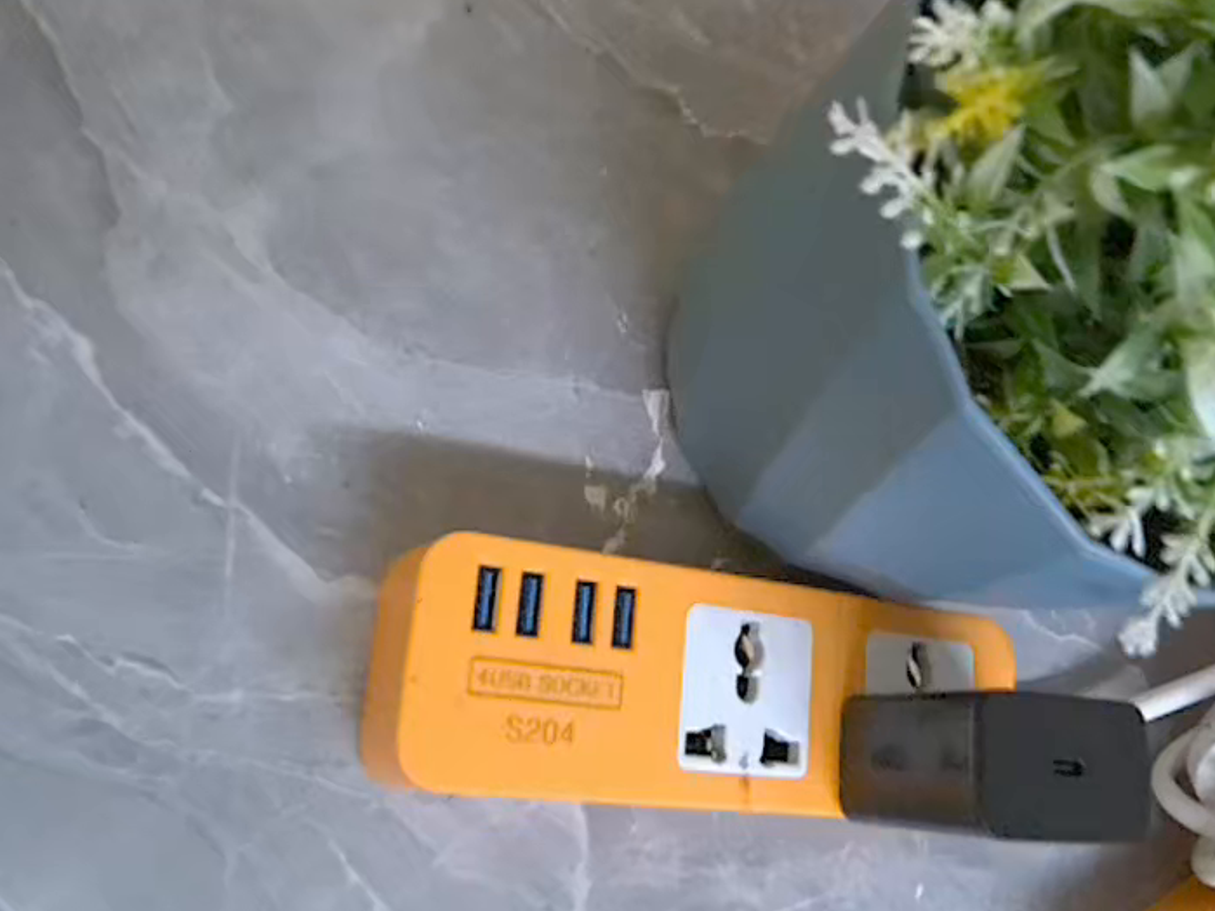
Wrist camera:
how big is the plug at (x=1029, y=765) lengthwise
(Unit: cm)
Physically, the plug at (x=1029, y=765) is about 6.5 cm in length.
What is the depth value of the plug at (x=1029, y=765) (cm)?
In this image, the depth of the plug at (x=1029, y=765) is roughly 23.8 cm.
